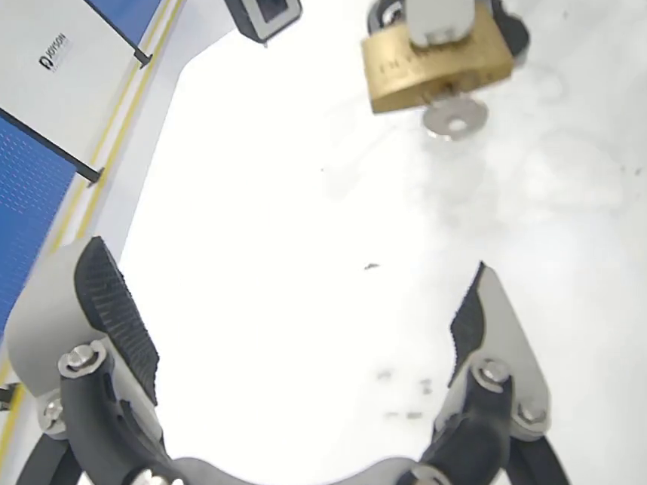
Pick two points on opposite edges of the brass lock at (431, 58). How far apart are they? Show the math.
Actual size ≈ 4.5 cm
Edges: (365, 74), (504, 41)
Size in pixels = √((504 - 365)² + (74 - 41)²) = 143 px
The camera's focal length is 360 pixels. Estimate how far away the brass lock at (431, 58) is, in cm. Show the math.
Distance = focal length · actual size / size in pixels = 360 · 4.5 / 143 = 11.3 cm
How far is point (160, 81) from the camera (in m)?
2.771
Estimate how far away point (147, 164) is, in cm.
218.7
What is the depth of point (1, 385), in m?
1.699
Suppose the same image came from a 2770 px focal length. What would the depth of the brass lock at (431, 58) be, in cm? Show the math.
Distance = focal length · actual size / size in pixels = 2770 · 4.5 / 143 = 87.2 cm
